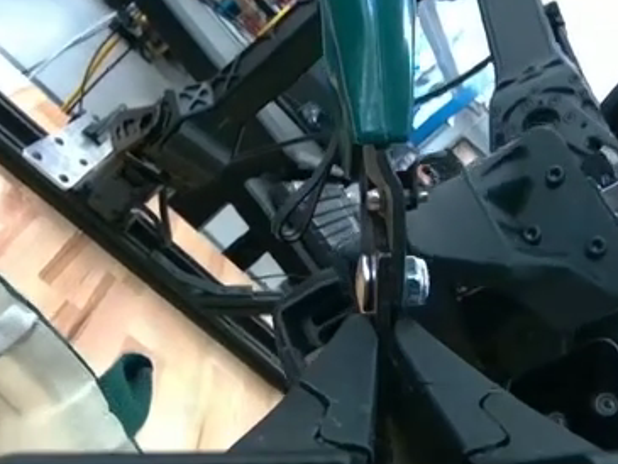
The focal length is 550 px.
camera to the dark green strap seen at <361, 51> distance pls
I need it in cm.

Approx. 10 cm.

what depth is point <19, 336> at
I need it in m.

Approx. 0.20 m.

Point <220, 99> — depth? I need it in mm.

Approx. 484 mm.

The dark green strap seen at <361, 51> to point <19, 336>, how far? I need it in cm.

Approx. 17 cm.

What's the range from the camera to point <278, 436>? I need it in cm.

Approx. 6 cm.

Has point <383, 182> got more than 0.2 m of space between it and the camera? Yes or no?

No.

